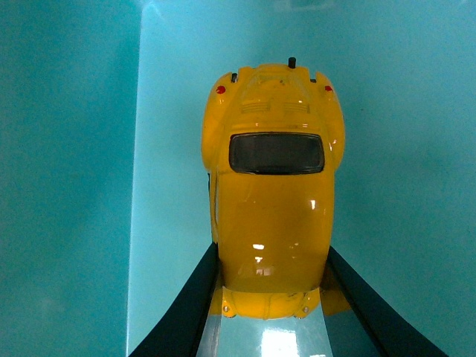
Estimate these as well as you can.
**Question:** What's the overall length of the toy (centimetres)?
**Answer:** 8 cm

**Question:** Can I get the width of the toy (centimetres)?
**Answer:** 4 cm

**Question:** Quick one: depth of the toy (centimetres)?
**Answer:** 8 cm

